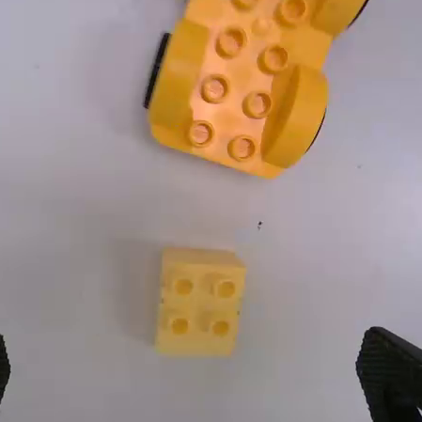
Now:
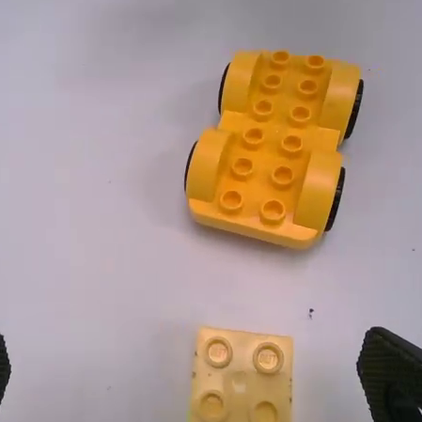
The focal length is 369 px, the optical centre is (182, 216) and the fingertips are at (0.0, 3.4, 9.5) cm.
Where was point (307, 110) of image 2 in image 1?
[303, 3]
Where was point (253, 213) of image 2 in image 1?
[221, 148]
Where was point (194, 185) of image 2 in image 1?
[160, 110]
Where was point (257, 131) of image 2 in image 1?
[236, 31]
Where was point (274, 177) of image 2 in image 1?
[251, 105]
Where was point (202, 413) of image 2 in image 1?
[171, 327]
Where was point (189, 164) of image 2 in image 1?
[156, 80]
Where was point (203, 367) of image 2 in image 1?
[170, 294]
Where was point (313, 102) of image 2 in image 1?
out of view
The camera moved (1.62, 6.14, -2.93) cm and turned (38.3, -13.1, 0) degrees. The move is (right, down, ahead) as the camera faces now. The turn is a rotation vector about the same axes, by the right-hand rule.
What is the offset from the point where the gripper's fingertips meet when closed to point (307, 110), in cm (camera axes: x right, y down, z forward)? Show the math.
In image 1: (303, 3)
Lens distortion: small
Corrected for the turn = (303, 3) rotated by (-38.3, 13.1, 0) degrees = (384, 264)
Disparity in y = 264 - 110 = 154 px
Pixels from centre = 264 - 216 = 48 px
Depth = (focal length * move down - pixels from centre * move ahead) / disparity = (369 * 6.14 - 48 * (-2.93)) / 154 = (2265.66 - (-140.64)) / 154 = 2406.3 / 154 = 15.6 cm
Right of the camera = (x - centre x) * depth / focal length = (307 - 182) * 15.6 / 369 = 5.3 cm
Down from the camera = (y - centre y) * depth / focal length = (110 - 216) * 15.6 / 369 = -4.5 cm
Offset = (right, down, depth) - fingertips = (5.3, -4.5, 15.6) - (0.0, 3.4, 9.5) = (5.3, -7.9, 6.1) cm
Would closing now pinch that exact spot? no
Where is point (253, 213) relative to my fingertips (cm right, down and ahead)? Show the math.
In image 1: (221, 148)
Lens distortion: small
Corrected for the turn = (221, 148) rotated by (-38.3, 13.1, 0) degrees = (324, 416)
Disparity in y = 416 - 213 = 203 px
Pixels from centre = 416 - 216 = 200 px
Depth = (focal length * move down - pixels from centre * move ahead) / disparity = (369 * 6.14 - 200 * (-2.93)) / 203 = (2265.66 - (-586)) / 203 = 2851.66 / 203 = 14.0 cm
Right of the camera = (x - centre x) * depth / focal length = (253 - 182) * 14.0 / 369 = 2.7 cm
Down from the camera = (y - centre y) * depth / focal length = (213 - 216) * 14.0 / 369 = -0.1 cm
Offset = (right, down, depth) - fingertips = (2.7, -0.1, 14.0) - (0.0, 3.4, 9.5) = (2.7, -3.5, 4.5) cm
Would closing now pinch that exact spot? no
